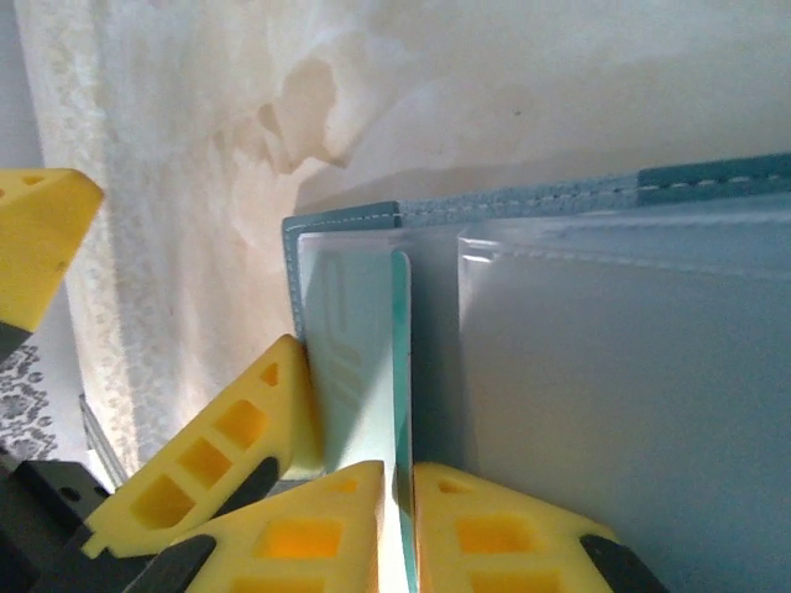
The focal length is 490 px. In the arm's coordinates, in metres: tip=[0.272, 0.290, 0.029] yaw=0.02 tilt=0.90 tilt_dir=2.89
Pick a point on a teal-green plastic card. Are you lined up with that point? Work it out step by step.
Teal-green plastic card: pixel (355, 290)
Going straight down, the gripper lands at: (440, 464)
Offset right in the image ≈ -0.024 m
Offset up in the image ≈ 0.033 m
Image right, in the arm's axes = (cos(yaw), sin(yaw)) = (cos(0.02), sin(0.02)) = (1.000, 0.020)
Image up, in the arm's axes = (-sin(yaw), cos(yaw)) = (-0.020, 1.000)
Move = offset right * image right + offset up * image up = -0.024 * (1.000, 0.020) + 0.033 * (-0.020, 1.000) = (-0.025, 0.033) m
Target = tip + move = (0.272, 0.290) + (-0.025, 0.033) = (0.247, 0.323) m
Length of the move = sqrt((-0.025)^2 + 0.033^2) = 0.041 m
Lined up (within 0.02 m)? 0.041 >= 0.02, so no
